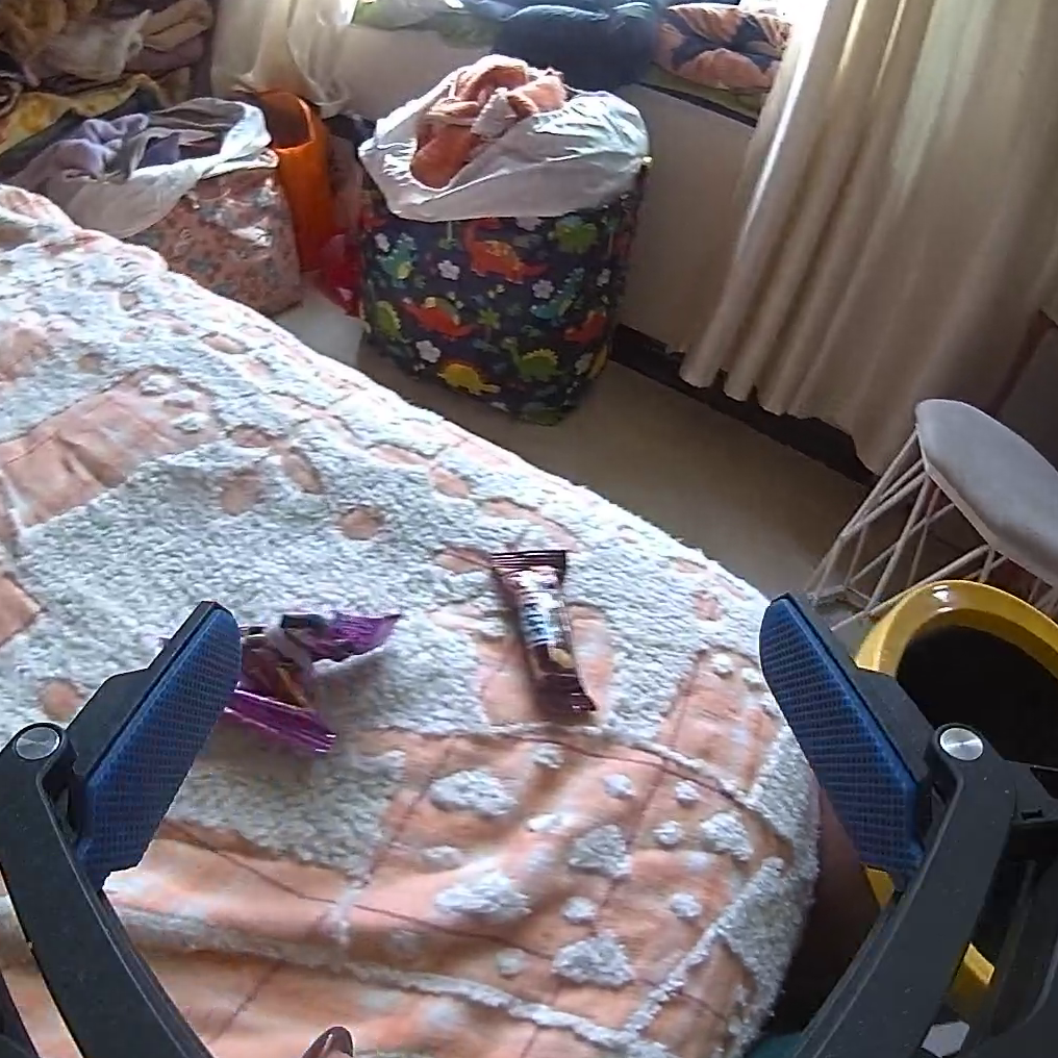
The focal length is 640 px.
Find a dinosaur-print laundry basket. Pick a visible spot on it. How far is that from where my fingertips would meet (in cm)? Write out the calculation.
Where the fingertips would meet: at (490, 604), depth ≈ 13.1 cm
Dinosaur-print laundry basket: at (501, 306), depth ≈ 108.2 cm
Ahead = object depth - fingertip depth = 108.2 - 13.1 = 95.1 cm
Right of the fingertips ≈ 1.7 cm
Down from the fingertips ≈ -25.7 cm
Straight-line distance = √(ahead² + right² + down²) = √(95.1² + 1.7² + (-25.7)²) = 98.5 cm
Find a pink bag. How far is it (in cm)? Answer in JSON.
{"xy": [229, 235], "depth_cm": 116.0}
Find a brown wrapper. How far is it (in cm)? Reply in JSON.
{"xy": [530, 579], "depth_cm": 25.7}
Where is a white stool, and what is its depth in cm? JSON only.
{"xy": [963, 461], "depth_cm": 63.1}
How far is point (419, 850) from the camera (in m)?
0.17
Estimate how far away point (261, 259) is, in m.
1.26
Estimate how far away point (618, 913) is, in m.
0.16
